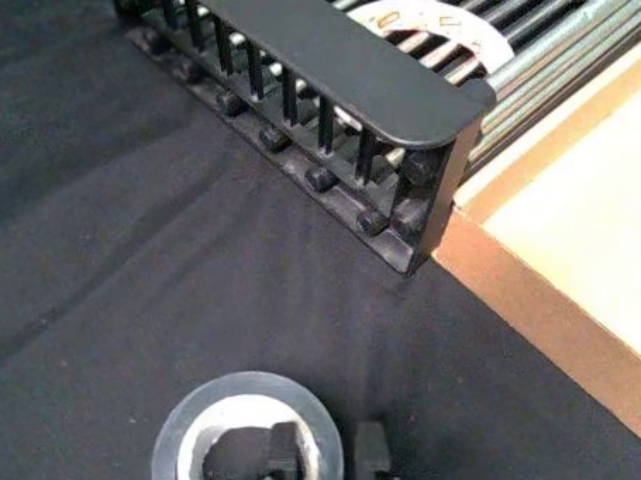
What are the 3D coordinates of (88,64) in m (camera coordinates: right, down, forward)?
(-0.128, -0.097, 0.307)

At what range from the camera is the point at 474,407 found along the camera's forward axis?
202 millimetres

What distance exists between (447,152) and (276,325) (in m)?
0.10

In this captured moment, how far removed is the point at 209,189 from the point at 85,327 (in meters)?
0.08

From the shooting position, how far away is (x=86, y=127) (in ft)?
0.92

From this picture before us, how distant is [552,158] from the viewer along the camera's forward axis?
0.855 feet

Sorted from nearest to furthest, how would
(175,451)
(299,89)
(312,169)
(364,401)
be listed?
(175,451), (364,401), (312,169), (299,89)

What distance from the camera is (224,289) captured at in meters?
0.23

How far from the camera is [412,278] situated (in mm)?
233

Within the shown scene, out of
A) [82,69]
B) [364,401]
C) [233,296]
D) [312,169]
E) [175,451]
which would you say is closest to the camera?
[175,451]

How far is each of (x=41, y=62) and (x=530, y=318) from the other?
283mm

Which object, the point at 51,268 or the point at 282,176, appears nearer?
the point at 51,268

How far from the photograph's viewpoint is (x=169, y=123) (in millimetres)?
282

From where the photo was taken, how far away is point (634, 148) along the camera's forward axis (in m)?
0.27

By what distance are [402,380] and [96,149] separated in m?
0.18

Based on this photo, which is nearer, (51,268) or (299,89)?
(51,268)

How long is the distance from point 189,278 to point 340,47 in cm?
11.2

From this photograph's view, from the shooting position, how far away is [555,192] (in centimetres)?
25.8

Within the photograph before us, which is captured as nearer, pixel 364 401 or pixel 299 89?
pixel 364 401

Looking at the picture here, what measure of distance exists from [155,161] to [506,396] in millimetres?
188

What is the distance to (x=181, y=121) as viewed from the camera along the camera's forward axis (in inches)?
11.13

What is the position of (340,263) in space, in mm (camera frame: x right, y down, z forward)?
(8, 10, 236)

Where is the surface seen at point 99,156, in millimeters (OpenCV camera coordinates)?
(-107, -40, 269)
